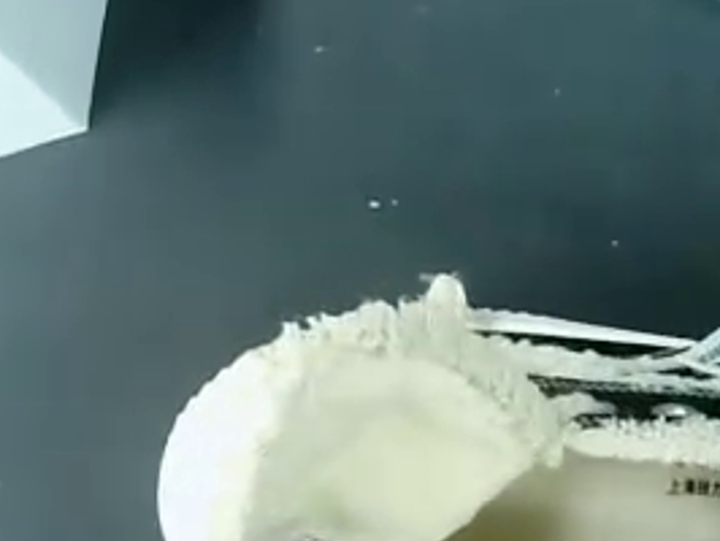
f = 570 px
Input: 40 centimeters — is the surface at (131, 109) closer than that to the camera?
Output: Yes
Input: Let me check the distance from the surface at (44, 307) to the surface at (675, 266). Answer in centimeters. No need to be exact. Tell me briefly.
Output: As the crow flies, the surface at (44, 307) to the surface at (675, 266) is 25 centimeters.
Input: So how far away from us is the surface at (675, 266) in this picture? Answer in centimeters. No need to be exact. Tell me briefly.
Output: Seen from the camera, the surface at (675, 266) lies at a depth of 20 centimeters.
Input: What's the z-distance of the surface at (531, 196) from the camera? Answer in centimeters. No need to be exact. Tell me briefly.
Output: The distance between the lens and the surface at (531, 196) is 21 centimeters.
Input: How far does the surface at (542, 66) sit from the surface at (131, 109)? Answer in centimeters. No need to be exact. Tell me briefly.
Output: The distance separating the surface at (131, 109) and the surface at (542, 66) is roughly 18 centimeters.
